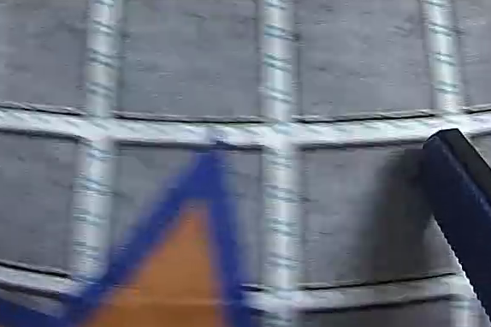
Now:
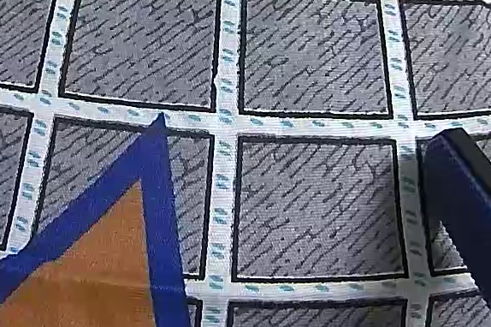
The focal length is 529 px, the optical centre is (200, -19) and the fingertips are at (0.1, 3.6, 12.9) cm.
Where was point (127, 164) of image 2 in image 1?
[190, 185]
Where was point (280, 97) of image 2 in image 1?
[332, 102]
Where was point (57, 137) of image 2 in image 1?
[115, 162]
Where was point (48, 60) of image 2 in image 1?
[94, 81]
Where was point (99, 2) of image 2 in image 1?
[140, 14]
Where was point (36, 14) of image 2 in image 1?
[76, 32]
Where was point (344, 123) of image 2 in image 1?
[396, 125]
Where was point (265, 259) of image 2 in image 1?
[331, 267]
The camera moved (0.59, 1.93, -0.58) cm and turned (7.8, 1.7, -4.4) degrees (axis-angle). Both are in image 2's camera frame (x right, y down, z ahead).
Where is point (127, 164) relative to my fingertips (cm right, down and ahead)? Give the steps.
Match in image 1: (190, 185)
Lens distortion: large, but it has little effect on this depth
Corrected for the turn = (190, 185) rotated by (-7.8, -1.7, 4.4) degrees = (154, 271)
Shift in y = 271 − 164 = 107 px
Pixels from centre = 271 − (-19) = 290 px
Depth = (focal length × move down − pixels from centre × move ahead) ÷ shift = (529 × 1.93 − 290 × (-0.58)) ÷ 107 = (1020.97 − (-168.2)) ÷ 107 = 1189.17 ÷ 107 = 11.1 cm
Right of the camera ≈ -1.6 cm
Down from the camera ≈ 4.1 cm
From the fingertips = (right, down, depth) − fingertips = (-1.6, 4.1, 11.1) − (0.1, 3.6, 12.9) = (-1.7, 0.5, -1.8) cm
Between the fingers? yes
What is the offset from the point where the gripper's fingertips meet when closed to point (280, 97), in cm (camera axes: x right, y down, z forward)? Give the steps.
Match in image 1: (332, 102)
Lens distortion: small
Corrected for the turn = (332, 102) rotated by (-7.8, -1.7, 4.4) degrees = (308, 189)
Shift in y = 189 − 97 = 92 px
Pixels from centre = 189 − (-19) = 208 px
Depth = (focal length × move down − pixels from centre × move ahead) ÷ shift = (529 × 1.93 − 208 × (-0.58)) ÷ 92 = (1020.97 − (-120.64)) ÷ 92 = 1141.61 ÷ 92 = 12.4 cm
Right of the camera = (x − centre x) × depth ÷ focal length = (280 − 200) × 12.4 ÷ 529 = 1.9 cm
Down from the camera = (y − centre y) × depth ÷ focal length = (97 − (-19)) × 12.4 ÷ 529 = 2.7 cm
From the fingertips = (right, down, depth) − fingertips = (1.9, 2.7, 12.4) − (0.1, 3.6, 12.9) = (1.8, -0.9, -0.5) cm
Between the fingers? yes
